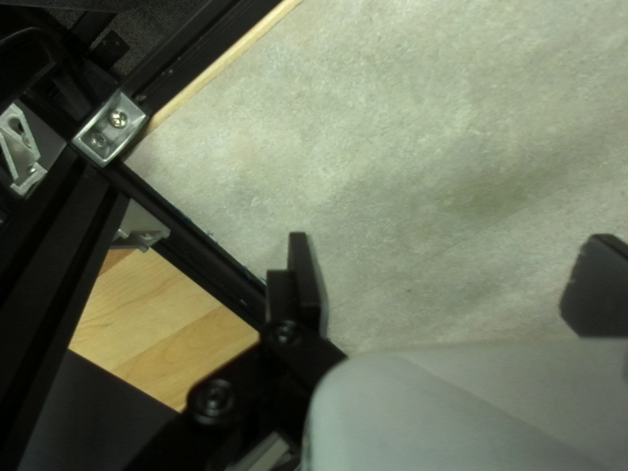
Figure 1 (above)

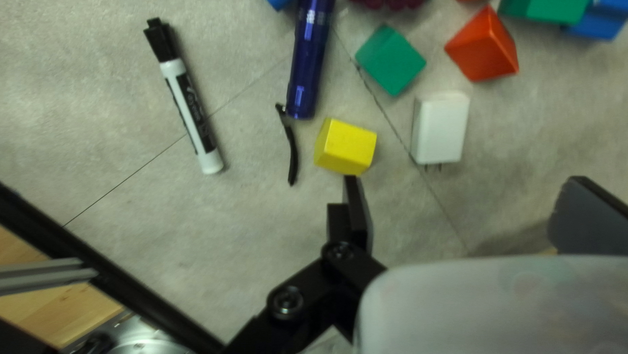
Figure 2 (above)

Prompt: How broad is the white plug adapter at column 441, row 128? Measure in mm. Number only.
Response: 43

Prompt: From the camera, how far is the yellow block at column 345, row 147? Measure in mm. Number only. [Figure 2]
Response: 272

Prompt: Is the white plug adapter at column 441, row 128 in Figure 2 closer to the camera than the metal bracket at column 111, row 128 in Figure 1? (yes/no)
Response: no

